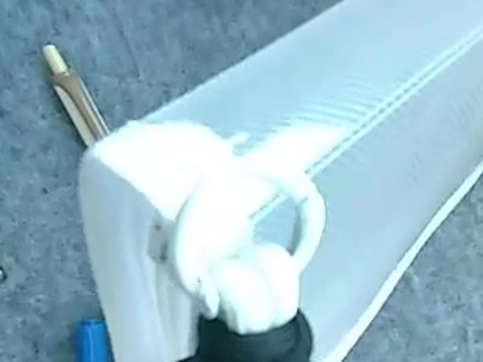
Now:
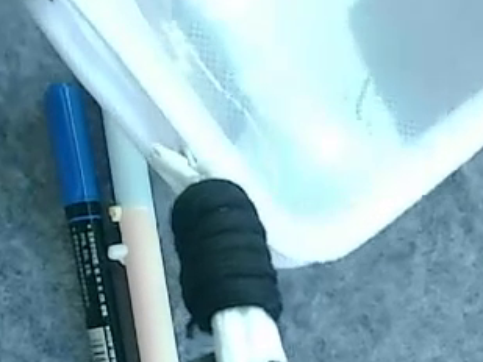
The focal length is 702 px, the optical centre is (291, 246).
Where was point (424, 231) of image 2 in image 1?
out of view
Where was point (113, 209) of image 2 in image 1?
out of view
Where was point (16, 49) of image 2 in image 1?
[57, 278]
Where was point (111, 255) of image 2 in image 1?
out of view
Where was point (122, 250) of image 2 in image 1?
out of view
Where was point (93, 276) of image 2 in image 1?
out of view
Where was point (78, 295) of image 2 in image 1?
out of view
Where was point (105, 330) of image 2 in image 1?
out of view
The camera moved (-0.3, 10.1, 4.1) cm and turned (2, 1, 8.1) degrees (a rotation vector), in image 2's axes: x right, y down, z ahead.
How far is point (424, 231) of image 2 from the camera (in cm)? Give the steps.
In image 1: out of view, so can't triangulate
Estimated depth ~ 25.2 cm
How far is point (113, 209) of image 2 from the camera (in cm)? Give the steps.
In image 1: out of view, so can't triangulate
Estimated depth ~ 22.8 cm
